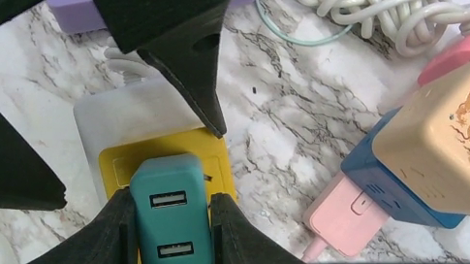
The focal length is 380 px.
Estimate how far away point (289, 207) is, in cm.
30.4
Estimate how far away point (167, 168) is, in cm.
13.2
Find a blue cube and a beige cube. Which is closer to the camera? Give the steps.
Blue cube: pixel (360, 166), depth: about 23.9 cm
Beige cube: pixel (440, 143), depth: about 16.2 cm
Compare the depths: 16.2 < 23.9
Closer to the camera: beige cube
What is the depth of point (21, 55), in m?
0.316
